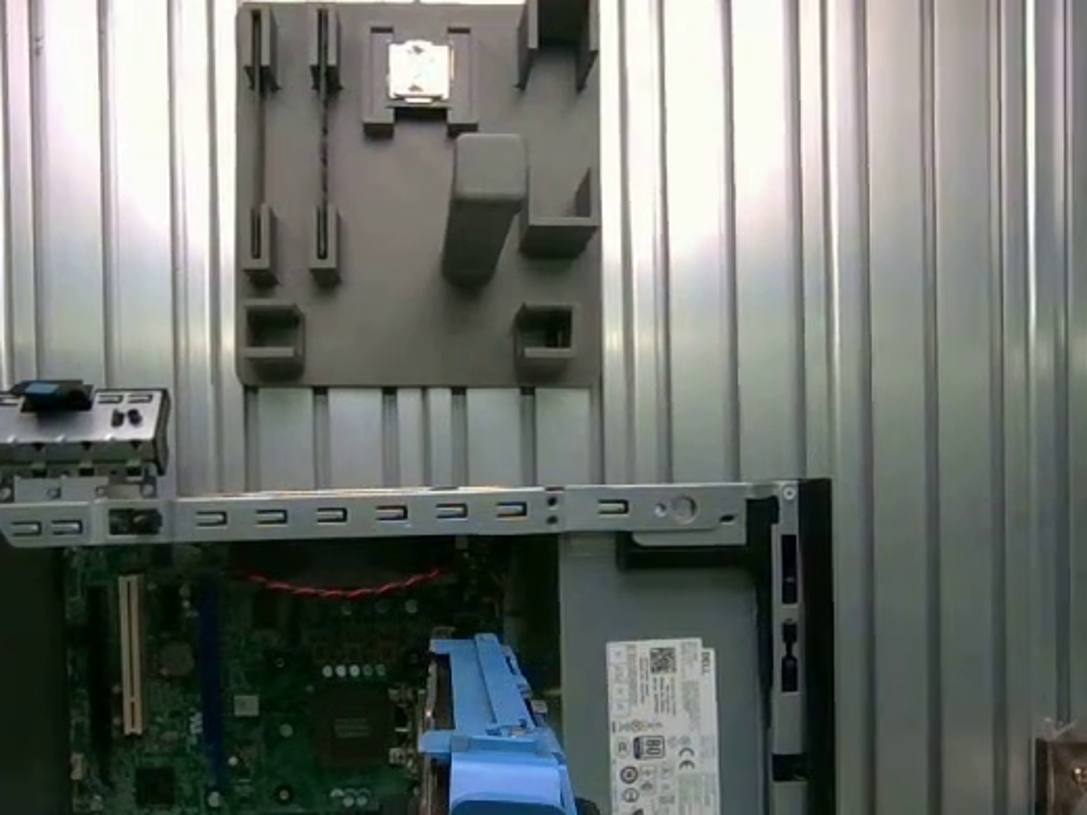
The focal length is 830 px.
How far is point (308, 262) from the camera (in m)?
0.46
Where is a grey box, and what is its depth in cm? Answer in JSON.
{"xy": [665, 711], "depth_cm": 32.0}
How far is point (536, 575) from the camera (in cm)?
38.9
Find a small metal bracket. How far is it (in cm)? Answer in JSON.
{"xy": [57, 435], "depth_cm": 33.8}
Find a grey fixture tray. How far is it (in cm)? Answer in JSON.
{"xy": [412, 189], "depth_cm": 46.3}
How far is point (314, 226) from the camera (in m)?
0.46
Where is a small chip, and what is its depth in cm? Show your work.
Location: (421, 67)
Edges: (419, 40), (419, 103)
Size in the image = 103 - 40 = 63 px
Actual size ≈ 3.5 cm
Distance = focal length · actual size / size in the image = 830 · 3.5 / 63 = 46.1 cm
